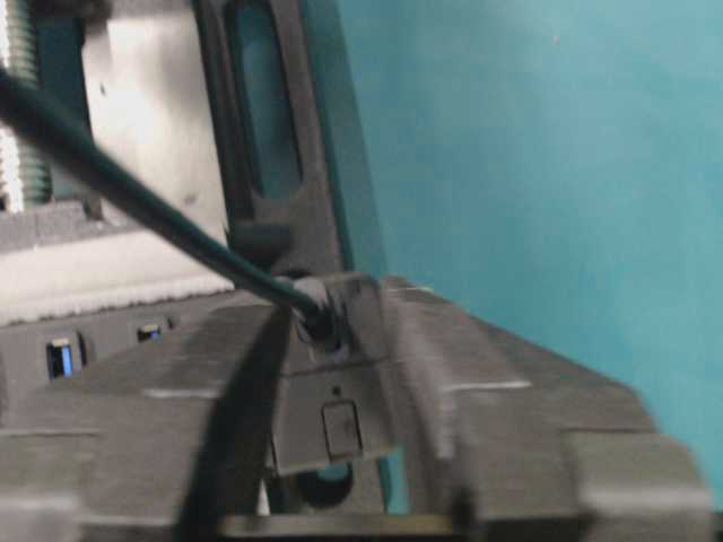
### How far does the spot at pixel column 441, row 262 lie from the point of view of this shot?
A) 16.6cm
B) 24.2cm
B) 24.2cm

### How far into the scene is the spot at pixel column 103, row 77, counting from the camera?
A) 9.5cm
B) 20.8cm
B) 20.8cm

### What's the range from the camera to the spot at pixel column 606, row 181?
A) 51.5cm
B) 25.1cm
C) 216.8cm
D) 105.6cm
B) 25.1cm

